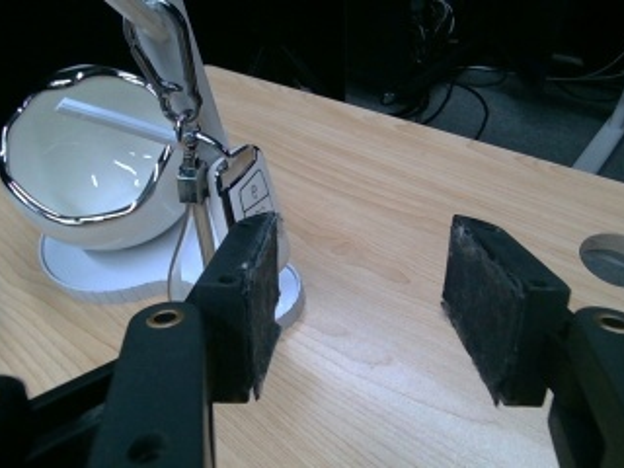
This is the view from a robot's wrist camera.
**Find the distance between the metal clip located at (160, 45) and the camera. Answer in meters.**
roughly 0.155 m

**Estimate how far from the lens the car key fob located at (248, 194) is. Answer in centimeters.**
roughly 19.6 cm

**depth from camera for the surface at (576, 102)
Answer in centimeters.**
roughly 148.7 cm

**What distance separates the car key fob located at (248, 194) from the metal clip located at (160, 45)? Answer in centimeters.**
roughly 6.9 cm

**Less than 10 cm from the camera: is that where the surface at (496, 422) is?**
no

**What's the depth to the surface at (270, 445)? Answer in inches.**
roughly 9.0 in

